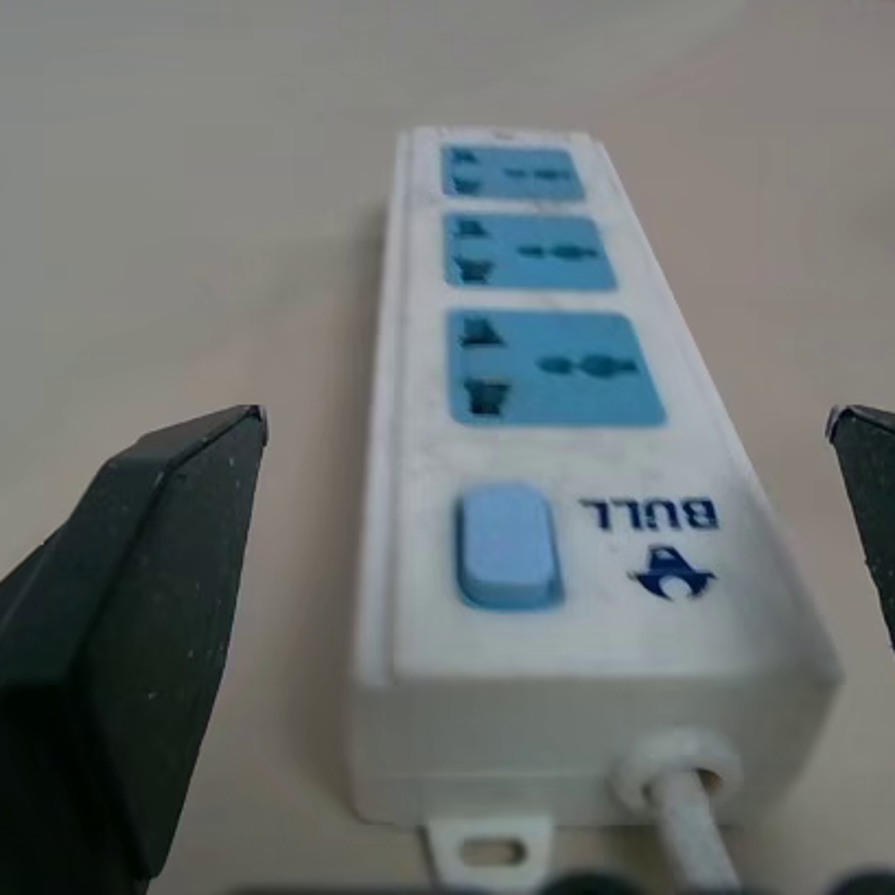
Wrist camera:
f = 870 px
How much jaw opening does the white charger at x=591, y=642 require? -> Approximately 5.3 centimetres
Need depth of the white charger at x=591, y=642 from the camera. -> Approximately 9.4 centimetres
